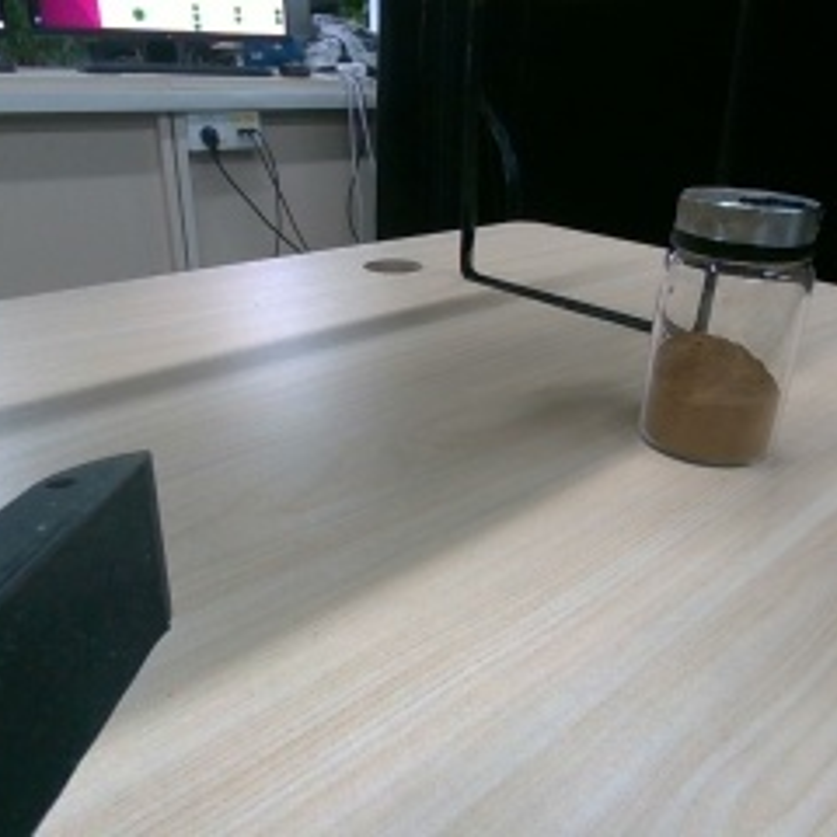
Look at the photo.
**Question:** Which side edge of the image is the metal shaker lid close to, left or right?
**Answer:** Right

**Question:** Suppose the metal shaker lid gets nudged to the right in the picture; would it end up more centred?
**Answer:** No

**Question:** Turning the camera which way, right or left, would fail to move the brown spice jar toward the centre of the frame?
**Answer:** Left

